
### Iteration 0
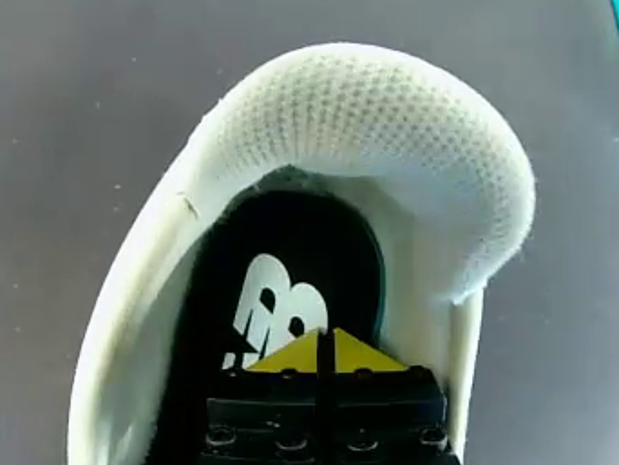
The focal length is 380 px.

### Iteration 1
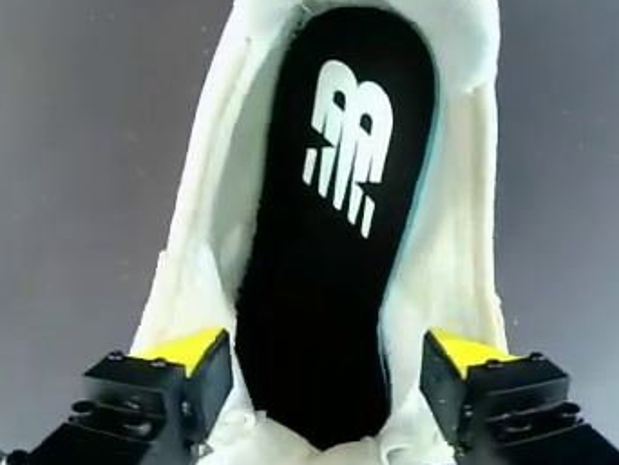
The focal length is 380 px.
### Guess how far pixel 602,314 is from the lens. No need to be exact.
Approx. 0.21 metres

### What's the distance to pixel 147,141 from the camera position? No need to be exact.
Approx. 0.17 metres

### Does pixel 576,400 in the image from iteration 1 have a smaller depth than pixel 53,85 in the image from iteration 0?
No

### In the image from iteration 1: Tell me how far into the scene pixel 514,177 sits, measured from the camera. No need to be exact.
Approx. 0.17 metres

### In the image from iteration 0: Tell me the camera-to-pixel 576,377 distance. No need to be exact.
Approx. 0.18 metres

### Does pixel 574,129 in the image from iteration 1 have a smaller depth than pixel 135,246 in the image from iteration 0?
No

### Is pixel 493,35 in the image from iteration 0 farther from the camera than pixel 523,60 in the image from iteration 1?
Yes

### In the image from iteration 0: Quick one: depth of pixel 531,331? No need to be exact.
Approx. 0.17 metres

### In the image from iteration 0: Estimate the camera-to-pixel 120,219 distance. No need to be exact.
Approx. 0.14 metres

